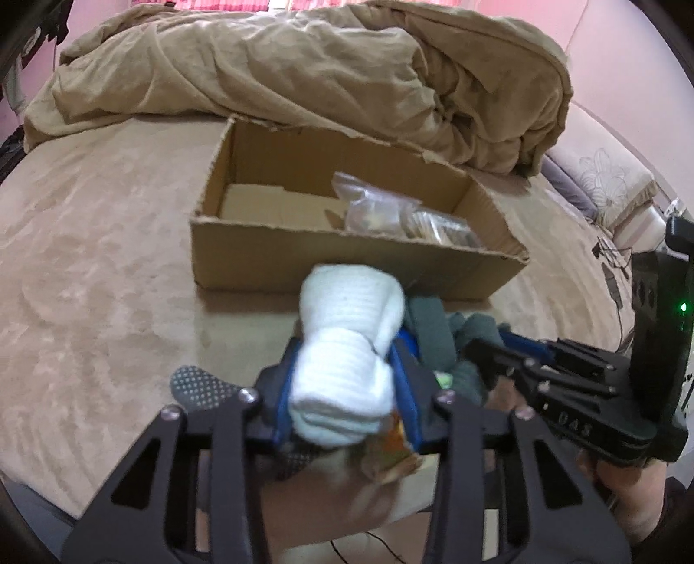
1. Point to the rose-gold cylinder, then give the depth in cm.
This image doesn't seem to have a rose-gold cylinder in it.
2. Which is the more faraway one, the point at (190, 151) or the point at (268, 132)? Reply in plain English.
Between the point at (190, 151) and the point at (268, 132), the greater distance from the camera belongs to the point at (190, 151).
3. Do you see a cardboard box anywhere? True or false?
True
